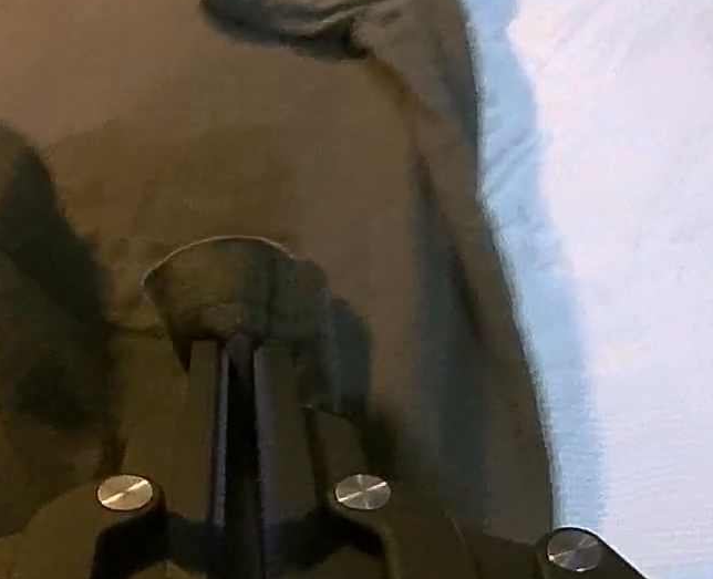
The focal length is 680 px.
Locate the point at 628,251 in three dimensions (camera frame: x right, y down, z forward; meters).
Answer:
(0.086, -0.009, 0.203)

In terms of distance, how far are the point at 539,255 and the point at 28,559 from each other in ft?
0.532

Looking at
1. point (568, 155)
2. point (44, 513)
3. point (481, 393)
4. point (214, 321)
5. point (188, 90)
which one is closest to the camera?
point (44, 513)

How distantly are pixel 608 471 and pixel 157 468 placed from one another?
0.120m

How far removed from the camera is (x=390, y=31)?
0.208 m

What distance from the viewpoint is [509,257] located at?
19.2 cm

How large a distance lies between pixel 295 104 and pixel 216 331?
0.339ft

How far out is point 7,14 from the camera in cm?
20.4

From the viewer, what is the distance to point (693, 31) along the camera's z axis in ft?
0.971

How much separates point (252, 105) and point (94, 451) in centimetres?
11.6

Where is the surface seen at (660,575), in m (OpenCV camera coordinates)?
(0.078, 0.073, 0.149)

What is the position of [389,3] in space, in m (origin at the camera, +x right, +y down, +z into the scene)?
(0.014, -0.100, 0.226)

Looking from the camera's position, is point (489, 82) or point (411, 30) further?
point (489, 82)

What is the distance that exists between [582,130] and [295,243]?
122 millimetres

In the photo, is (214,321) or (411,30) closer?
(214,321)

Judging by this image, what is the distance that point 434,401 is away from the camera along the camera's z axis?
14.8cm

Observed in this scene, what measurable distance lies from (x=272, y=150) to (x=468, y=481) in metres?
0.106

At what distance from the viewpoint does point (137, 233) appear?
0.547 feet

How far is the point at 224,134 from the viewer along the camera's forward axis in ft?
0.627

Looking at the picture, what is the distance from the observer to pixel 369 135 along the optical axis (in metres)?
0.193

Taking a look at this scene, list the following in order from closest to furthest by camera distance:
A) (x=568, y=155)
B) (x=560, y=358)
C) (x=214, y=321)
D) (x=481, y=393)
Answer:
(x=214, y=321), (x=481, y=393), (x=560, y=358), (x=568, y=155)

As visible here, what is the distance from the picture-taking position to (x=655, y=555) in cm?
15.1

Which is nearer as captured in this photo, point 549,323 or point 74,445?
point 74,445
